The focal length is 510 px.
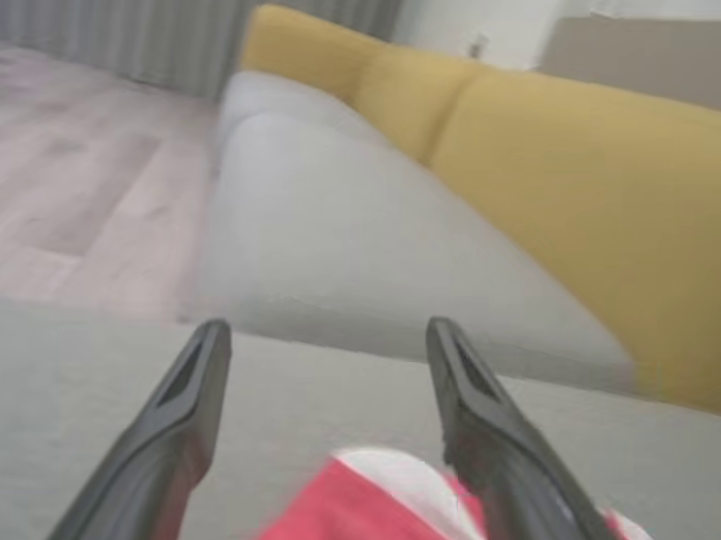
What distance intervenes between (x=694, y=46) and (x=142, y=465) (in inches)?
57.89

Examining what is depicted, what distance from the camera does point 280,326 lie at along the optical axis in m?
0.519

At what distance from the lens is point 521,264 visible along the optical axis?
832mm

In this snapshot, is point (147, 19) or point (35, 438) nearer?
point (35, 438)

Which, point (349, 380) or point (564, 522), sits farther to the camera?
point (349, 380)

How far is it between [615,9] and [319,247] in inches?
64.63

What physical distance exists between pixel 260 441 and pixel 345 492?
57 millimetres

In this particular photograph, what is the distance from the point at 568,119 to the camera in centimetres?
105.1

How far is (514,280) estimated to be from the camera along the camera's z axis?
73.4 cm

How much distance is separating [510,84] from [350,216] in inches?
33.17

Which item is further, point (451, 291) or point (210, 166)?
point (210, 166)

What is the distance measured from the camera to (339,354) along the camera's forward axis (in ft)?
1.247

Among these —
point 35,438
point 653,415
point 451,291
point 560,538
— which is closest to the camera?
point 560,538

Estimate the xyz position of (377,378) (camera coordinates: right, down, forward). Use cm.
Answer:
(1.2, 7.8, 36.3)

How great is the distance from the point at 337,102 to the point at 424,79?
1.524 ft

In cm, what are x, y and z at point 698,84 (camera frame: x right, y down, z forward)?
(74.1, -40.8, 115.9)

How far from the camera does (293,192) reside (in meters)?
0.777

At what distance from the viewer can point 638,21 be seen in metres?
1.379

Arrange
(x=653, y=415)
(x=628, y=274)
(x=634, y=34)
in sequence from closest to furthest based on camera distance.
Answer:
(x=653, y=415), (x=628, y=274), (x=634, y=34)

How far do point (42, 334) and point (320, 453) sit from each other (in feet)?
0.590

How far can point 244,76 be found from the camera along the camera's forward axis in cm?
223.5

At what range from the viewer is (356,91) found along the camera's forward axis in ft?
8.792

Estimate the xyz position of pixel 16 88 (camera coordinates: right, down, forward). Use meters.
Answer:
(-1.537, -0.816, 2.159)
